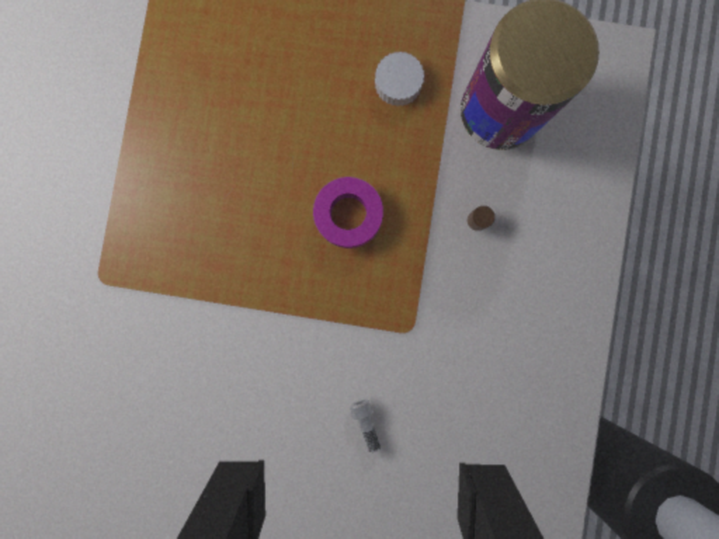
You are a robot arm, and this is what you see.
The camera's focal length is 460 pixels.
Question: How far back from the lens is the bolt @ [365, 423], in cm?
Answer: 39.5

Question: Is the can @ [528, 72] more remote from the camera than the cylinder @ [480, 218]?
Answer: no

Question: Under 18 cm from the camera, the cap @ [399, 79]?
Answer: no

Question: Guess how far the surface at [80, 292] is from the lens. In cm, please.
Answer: 42.0

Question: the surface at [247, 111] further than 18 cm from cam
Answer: yes

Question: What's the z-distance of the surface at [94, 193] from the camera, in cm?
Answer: 42.4

